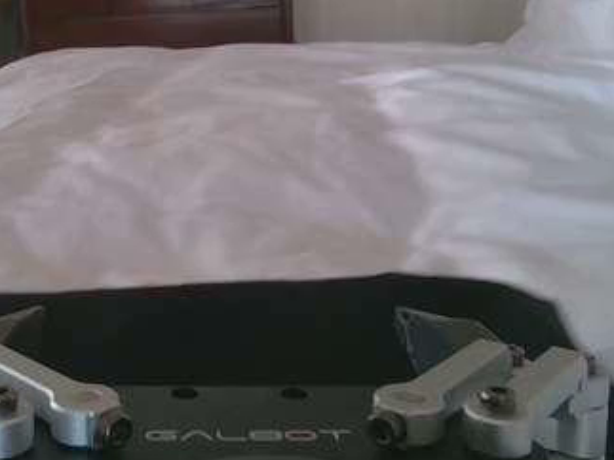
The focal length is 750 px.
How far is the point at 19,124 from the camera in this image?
716 mm

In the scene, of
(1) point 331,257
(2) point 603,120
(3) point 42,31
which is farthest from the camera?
(3) point 42,31

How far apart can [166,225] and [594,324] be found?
0.253 metres

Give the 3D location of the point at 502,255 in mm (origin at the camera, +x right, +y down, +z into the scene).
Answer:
(99, 12, 410)

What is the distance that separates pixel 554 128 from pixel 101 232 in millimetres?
338

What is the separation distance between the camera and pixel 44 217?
0.477m

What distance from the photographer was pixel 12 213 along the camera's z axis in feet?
1.586

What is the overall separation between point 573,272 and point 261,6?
108.34 inches

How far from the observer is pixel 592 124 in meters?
0.597

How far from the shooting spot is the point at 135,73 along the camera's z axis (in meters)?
1.076

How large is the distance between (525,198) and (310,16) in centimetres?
311.8

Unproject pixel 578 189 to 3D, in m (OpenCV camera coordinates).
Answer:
(0.160, -0.026, 0.476)

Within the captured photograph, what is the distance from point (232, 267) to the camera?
1.385ft

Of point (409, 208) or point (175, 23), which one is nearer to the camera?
point (409, 208)

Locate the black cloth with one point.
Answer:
(158, 327)

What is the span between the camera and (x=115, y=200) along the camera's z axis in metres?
0.504

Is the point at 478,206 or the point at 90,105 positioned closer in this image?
the point at 478,206

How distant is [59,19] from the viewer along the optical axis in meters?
2.954
